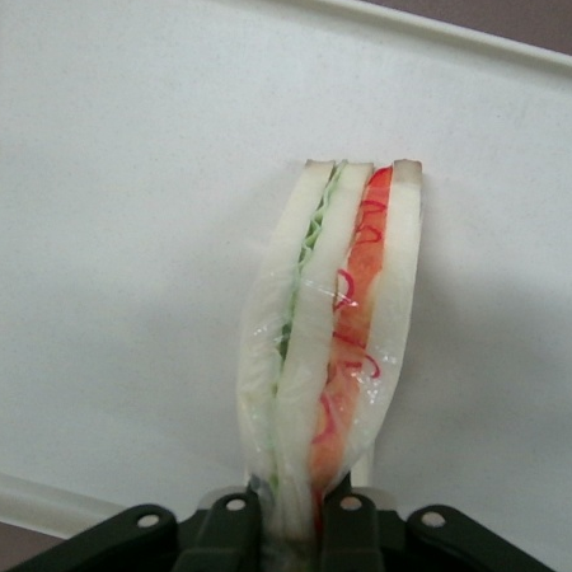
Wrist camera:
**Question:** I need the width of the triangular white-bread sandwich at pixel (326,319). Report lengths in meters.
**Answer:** That'd be about 0.044 meters.

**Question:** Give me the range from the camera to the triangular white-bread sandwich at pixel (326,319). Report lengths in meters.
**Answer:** The camera is 0.137 meters from the triangular white-bread sandwich at pixel (326,319).

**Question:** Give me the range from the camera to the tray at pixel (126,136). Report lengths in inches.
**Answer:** The camera is 8.1 inches from the tray at pixel (126,136).

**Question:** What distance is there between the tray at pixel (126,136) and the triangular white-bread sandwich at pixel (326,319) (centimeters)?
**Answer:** Estimated: 13.4 centimeters.

